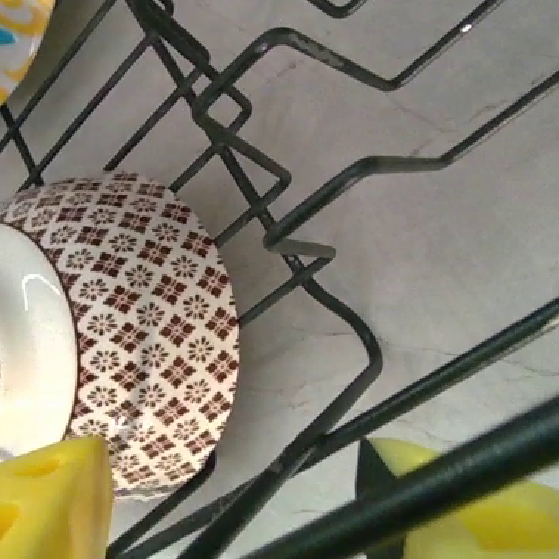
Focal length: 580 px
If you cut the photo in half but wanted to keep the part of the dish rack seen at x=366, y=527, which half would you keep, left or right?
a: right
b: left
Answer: a
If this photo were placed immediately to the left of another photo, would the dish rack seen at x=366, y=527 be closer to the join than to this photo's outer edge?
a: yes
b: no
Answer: a
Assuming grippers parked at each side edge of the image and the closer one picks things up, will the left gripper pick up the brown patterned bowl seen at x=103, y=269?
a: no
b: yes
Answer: b
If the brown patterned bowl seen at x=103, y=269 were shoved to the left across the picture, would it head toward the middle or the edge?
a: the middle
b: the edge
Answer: b
